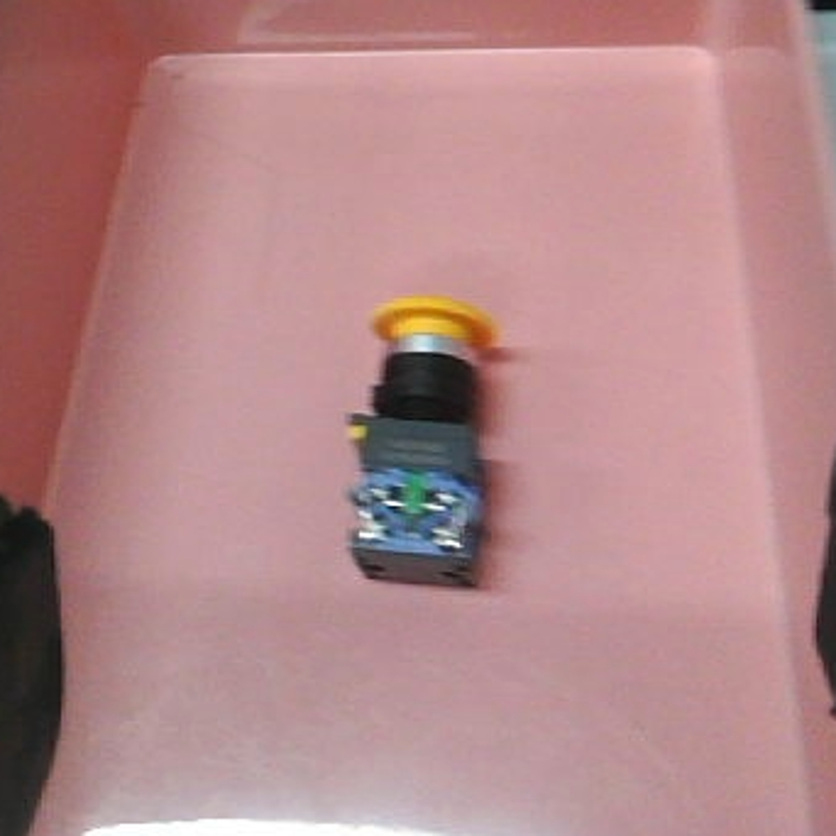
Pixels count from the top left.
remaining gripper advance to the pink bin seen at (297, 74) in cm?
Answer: about 35.2 cm
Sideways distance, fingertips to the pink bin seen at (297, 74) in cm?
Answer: left: 4.7 cm
